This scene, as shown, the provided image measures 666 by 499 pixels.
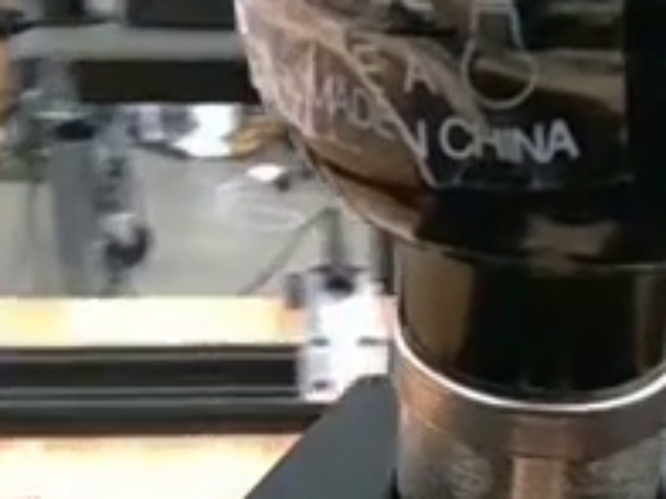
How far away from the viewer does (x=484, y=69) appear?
6.2cm

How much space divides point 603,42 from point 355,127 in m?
0.02

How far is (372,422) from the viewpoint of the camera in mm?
94

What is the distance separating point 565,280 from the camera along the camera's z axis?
7.0 centimetres

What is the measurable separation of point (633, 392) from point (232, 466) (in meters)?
0.41

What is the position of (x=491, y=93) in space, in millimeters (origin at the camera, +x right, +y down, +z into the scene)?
(9, -9, 62)

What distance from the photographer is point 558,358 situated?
7.2 centimetres

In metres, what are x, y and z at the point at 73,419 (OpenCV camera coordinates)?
(-0.110, 0.073, 0.478)

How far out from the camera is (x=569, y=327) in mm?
72

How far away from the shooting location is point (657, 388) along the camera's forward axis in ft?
0.25

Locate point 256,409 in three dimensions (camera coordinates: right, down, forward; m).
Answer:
(-0.033, 0.070, 0.490)

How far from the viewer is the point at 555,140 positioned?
0.06 m

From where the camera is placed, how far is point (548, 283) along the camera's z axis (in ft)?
0.23

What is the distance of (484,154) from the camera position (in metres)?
0.06
